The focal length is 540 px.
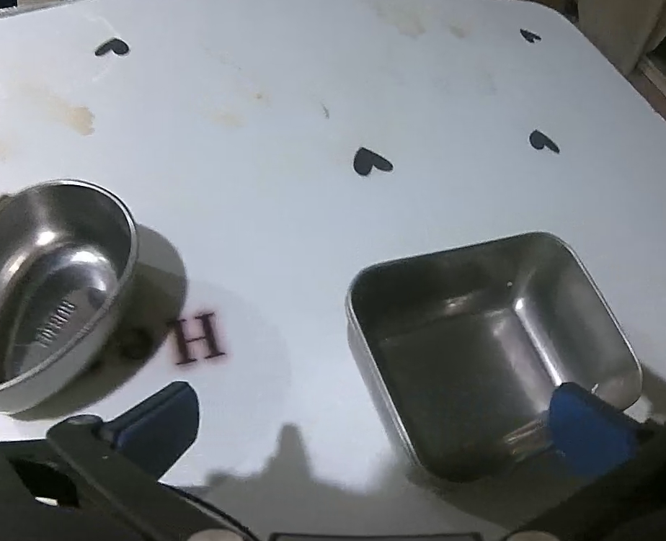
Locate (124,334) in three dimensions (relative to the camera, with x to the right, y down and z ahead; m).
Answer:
(-0.102, 0.031, 0.250)

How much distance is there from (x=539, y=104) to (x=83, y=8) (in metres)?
0.430

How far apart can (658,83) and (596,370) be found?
259.3 centimetres

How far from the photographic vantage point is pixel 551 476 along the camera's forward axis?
0.799ft

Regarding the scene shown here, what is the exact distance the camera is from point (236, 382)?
249 millimetres

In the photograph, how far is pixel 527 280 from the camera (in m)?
0.291

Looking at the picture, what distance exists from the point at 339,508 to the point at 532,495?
0.096 m

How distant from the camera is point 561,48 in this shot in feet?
1.797

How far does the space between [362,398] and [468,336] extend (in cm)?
7.0

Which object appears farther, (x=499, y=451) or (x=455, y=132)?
(x=455, y=132)

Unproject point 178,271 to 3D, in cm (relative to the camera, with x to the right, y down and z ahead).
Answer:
(-8.2, 0.1, 27.8)

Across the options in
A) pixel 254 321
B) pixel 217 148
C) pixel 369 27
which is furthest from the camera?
pixel 369 27

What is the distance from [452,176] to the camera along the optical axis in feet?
1.203

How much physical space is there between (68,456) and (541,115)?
1.511ft

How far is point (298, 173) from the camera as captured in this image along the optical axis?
0.339 meters

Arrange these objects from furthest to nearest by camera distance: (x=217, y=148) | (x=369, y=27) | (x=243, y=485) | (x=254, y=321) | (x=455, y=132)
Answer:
(x=369, y=27) → (x=455, y=132) → (x=217, y=148) → (x=254, y=321) → (x=243, y=485)

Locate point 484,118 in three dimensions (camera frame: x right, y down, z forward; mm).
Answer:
(124, -126, 421)

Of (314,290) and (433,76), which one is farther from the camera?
(433,76)

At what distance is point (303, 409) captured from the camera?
9.72 inches

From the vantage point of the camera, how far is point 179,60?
38.9cm

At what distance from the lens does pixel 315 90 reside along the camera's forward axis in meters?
0.394

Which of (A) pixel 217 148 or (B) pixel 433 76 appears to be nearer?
(A) pixel 217 148

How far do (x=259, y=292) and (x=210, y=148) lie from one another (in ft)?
0.374
